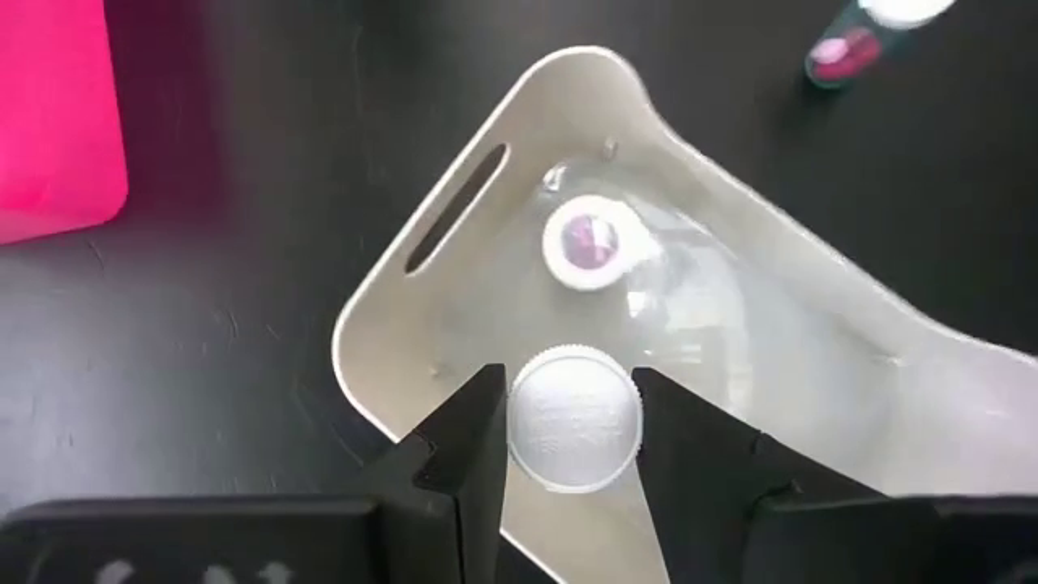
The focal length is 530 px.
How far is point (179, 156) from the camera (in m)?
0.27
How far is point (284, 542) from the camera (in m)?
0.04
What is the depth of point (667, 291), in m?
0.23
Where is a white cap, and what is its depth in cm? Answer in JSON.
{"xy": [574, 399], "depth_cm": 9.9}
